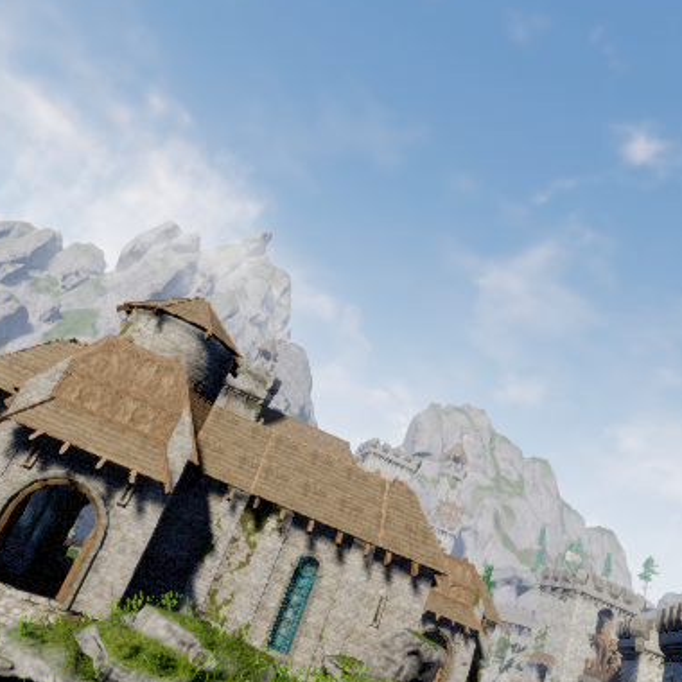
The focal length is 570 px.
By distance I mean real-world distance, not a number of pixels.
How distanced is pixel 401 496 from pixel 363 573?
4.28 meters

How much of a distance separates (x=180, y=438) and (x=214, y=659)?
8.50 metres

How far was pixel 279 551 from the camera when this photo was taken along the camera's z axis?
2380 cm

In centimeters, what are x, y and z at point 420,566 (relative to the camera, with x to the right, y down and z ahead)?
(356, 1006, 2526)

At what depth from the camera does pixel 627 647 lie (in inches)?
2403

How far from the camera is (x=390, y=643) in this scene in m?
21.0

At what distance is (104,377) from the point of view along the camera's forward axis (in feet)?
70.6

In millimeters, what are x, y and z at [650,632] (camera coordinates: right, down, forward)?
(31357, 29635, 57015)

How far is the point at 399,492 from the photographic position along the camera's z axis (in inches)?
1077

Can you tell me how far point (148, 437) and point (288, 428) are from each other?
4950cm

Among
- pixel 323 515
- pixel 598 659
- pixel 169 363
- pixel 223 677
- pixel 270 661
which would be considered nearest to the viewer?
pixel 223 677

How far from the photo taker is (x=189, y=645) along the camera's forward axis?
49.7 feet

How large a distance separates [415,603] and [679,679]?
3244cm

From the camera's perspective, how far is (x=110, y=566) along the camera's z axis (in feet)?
64.4

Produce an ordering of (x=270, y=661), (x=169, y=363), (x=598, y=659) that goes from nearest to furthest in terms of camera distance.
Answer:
1. (x=270, y=661)
2. (x=169, y=363)
3. (x=598, y=659)

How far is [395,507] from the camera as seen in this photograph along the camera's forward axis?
26.6 metres

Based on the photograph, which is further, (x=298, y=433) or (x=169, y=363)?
(x=298, y=433)

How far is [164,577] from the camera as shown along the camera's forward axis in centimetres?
2258

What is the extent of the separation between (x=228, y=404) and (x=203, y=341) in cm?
4200

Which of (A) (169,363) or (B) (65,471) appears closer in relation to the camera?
(B) (65,471)

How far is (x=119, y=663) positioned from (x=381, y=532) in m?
13.4

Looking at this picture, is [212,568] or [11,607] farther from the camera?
[212,568]

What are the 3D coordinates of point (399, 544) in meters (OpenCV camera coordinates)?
(2.58, 9.03, 25.07)
